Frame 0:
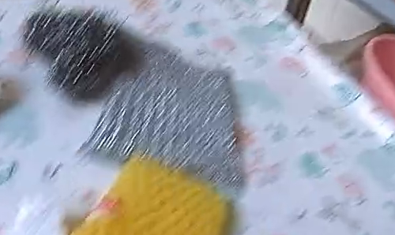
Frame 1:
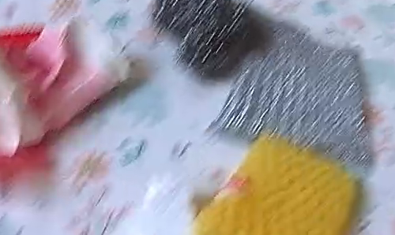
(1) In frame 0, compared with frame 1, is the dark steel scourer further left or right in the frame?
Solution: Left
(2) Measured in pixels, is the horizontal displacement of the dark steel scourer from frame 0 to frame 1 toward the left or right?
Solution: Right
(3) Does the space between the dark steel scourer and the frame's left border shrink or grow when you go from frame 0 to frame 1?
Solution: Grow
